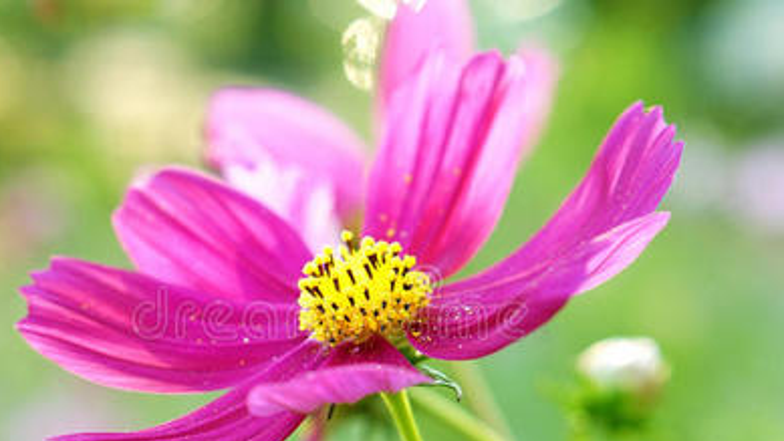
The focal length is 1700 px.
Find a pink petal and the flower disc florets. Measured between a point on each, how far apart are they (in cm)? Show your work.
Pink petal: at (150, 331), depth ≈ 17.7 cm
Flower disc florets: at (359, 290), depth ≈ 18.6 cm
Gap in the image plane ≈ 2.2 cm
Depth gap = 18.6 − 17.7 = 0.9 cm
Total distance = √(gap in the image plane² + depth gap²) = √(2.2² + 0.9²) = 2.4 cm
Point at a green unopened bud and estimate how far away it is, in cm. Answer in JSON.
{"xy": [621, 381], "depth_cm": 19.4}
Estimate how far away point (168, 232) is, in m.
0.186
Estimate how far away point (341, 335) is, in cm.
18.6
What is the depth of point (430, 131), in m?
0.186
